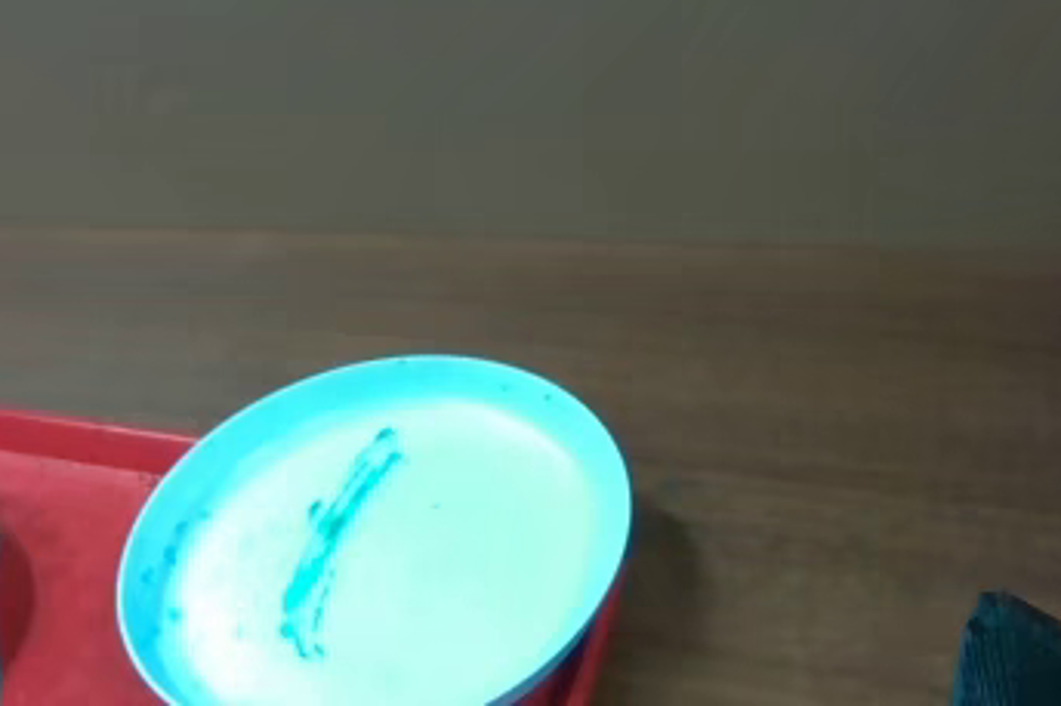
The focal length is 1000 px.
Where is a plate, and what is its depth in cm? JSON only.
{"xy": [377, 541], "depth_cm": 37.0}
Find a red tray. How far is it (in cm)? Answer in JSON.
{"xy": [63, 473], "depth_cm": 45.5}
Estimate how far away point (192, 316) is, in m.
0.60
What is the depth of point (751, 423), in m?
0.45
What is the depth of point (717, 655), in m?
0.33
